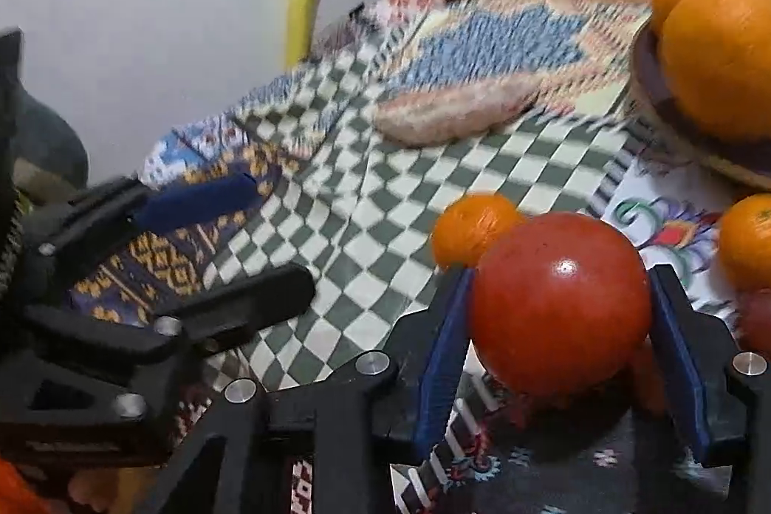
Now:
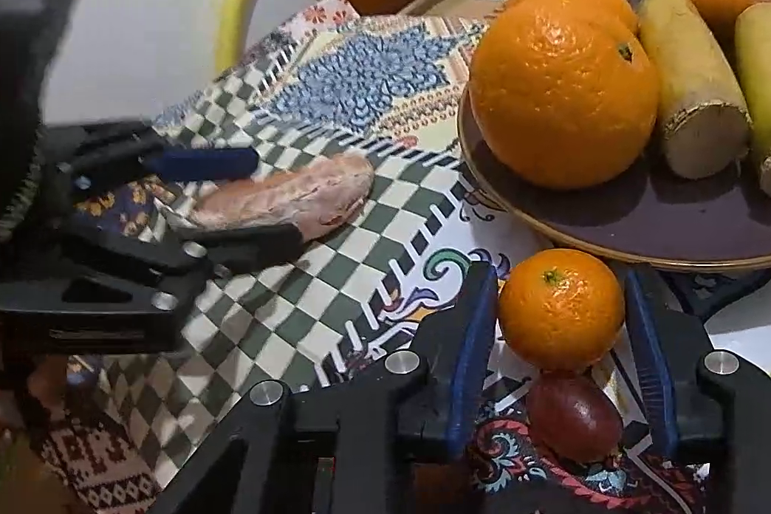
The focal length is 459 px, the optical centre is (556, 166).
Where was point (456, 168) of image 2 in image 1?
[621, 131]
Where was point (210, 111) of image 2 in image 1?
[322, 86]
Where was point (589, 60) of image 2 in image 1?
[770, 37]
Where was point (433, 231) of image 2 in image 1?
[615, 184]
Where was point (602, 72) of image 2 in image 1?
out of view
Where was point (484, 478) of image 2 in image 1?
hidden
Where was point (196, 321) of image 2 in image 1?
[360, 281]
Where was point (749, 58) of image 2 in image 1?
out of view
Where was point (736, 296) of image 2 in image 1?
out of view
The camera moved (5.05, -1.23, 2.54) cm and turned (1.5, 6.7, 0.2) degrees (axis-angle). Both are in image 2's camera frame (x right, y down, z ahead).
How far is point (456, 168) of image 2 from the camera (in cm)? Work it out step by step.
In image 1: (621, 131)
Lens distortion: small
Without the rotation = (621, 131) rotated by (-1.5, -6.7, -0.2) degrees = (567, 143)
Parallax in x = 567 - 456 = 111 px
Pixels from centre = 567 - 556 = 11 px
Depth = (focal length * move right - pixels from centre * move ahead) / parallax = (459 * 5.05 - 11 * 2.54) / 111 = (2317.95 - 27.94) / 111 = 2290.01 / 111 = 20.6 cm
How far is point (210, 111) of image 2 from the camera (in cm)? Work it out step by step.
In image 1: (322, 86)
Lens distortion: too large to triangulate
Depth ~ 30.1 cm
